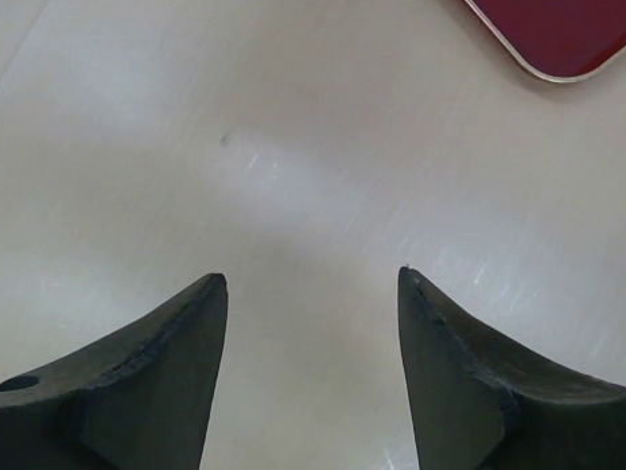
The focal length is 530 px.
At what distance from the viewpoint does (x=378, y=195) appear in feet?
0.936

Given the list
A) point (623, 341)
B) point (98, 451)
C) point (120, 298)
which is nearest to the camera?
point (98, 451)

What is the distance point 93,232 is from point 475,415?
0.274 metres

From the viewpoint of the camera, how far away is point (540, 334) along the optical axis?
0.272 meters

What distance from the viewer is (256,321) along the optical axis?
0.289m

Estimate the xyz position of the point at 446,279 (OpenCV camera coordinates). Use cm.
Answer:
(7.0, 2.3, 27.9)

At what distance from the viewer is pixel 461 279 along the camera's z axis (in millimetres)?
278

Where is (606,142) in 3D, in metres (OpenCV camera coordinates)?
(0.156, -0.049, 0.274)

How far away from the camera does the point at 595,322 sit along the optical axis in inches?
10.59

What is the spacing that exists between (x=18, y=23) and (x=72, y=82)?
2.03 inches

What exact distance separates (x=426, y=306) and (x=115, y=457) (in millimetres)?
65

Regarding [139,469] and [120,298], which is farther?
[120,298]

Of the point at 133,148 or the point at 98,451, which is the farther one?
the point at 133,148

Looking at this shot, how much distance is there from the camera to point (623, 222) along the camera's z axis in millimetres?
270

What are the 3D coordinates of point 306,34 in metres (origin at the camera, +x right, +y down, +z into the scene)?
(-0.004, -0.113, 0.295)

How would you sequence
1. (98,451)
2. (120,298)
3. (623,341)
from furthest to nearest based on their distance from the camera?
1. (120,298)
2. (623,341)
3. (98,451)

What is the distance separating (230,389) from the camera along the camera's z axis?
0.289m

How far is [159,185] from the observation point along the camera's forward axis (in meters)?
0.299

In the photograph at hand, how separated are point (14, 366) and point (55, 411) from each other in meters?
0.284

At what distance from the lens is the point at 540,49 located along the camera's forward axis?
276 mm

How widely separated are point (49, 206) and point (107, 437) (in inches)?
10.55

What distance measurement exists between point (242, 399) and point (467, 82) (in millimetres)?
209

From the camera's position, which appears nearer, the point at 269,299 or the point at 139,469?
the point at 139,469
